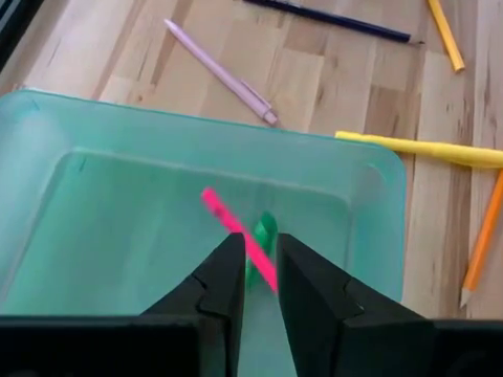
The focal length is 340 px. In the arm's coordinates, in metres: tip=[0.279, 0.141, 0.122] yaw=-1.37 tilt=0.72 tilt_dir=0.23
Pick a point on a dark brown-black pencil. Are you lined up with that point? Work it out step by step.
Dark brown-black pencil: at (332, 17)
Spot straight below the gripper: (255, 289)
Error right in the image ≈ 0.078 m
Error up in the image ≈ 0.244 m
Image right, in the arm's axes = (cos(yaw), sin(yaw)) = (cos(-1.37), sin(-1.37)) = (0.199, -0.980)
Image up, in the arm's axes = (-sin(yaw), cos(yaw)) = (0.980, 0.199)
Move = error right * image right + error up * image up = 0.078 * (0.199, -0.980) + 0.244 * (0.980, 0.199) = (0.255, -0.028) m
Target = tip + move = (0.279, 0.141) + (0.255, -0.028) = (0.534, 0.113) m
Length of the move = sqrt(0.255^2 + (-0.028)^2) = 0.257 m
Lined up (within 0.02 m)? 0.257 >= 0.02, so no
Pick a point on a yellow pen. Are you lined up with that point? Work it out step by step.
Yellow pen: at (430, 152)
Spot straight below the gripper: (255, 289)
Error right in the image ≈ 0.137 m
Error up in the image ≈ 0.101 m
Image right, in the arm's axes = (cos(yaw), sin(yaw)) = (cos(-1.37), sin(-1.37)) = (0.199, -0.980)
Image up, in the arm's axes = (-sin(yaw), cos(yaw)) = (0.980, 0.199)
Move = error right * image right + error up * image up = 0.137 * (0.199, -0.980) + 0.101 * (0.980, 0.199) = (0.126, -0.114) m
Target = tip + move = (0.279, 0.141) + (0.126, -0.114) = (0.405, 0.027) m
Length of the move = sqrt(0.126^2 + (-0.114)^2) = 0.170 m
Lined up (within 0.02 m)? 0.170 >= 0.02, so no
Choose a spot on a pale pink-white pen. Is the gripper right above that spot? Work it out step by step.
Pale pink-white pen: at (219, 71)
Spot straight below the gripper: (255, 289)
Error right in the image ≈ -0.027 m
Error up in the image ≈ 0.183 m
Image right, in the arm's axes = (cos(yaw), sin(yaw)) = (cos(-1.37), sin(-1.37)) = (0.199, -0.980)
Image up, in the arm's axes = (-sin(yaw), cos(yaw)) = (0.980, 0.199)
Move = error right * image right + error up * image up = -0.027 * (0.199, -0.980) + 0.183 * (0.980, 0.199) = (0.174, 0.063) m
Target = tip + move = (0.279, 0.141) + (0.174, 0.063) = (0.453, 0.204) m
Length of the move = sqrt(0.174^2 + 0.063^2) = 0.185 m
Lined up (within 0.02 m)? 0.185 >= 0.02, so no
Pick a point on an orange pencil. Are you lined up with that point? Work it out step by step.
Orange pencil: at (495, 199)
Spot straight below the gripper: (255, 289)
Error right in the image ≈ 0.183 m
Error up in the image ≈ 0.065 m
Image right, in the arm's axes = (cos(yaw), sin(yaw)) = (cos(-1.37), sin(-1.37)) = (0.199, -0.980)
Image up, in the arm's axes = (-sin(yaw), cos(yaw)) = (0.980, 0.199)
Move = error right * image right + error up * image up = 0.183 * (0.199, -0.980) + 0.065 * (0.980, 0.199) = (0.100, -0.166) m
Target = tip + move = (0.279, 0.141) + (0.100, -0.166) = (0.379, -0.025) m
Length of the move = sqrt(0.100^2 + (-0.166)^2) = 0.194 m
Lined up (within 0.02 m)? 0.194 >= 0.02, so no
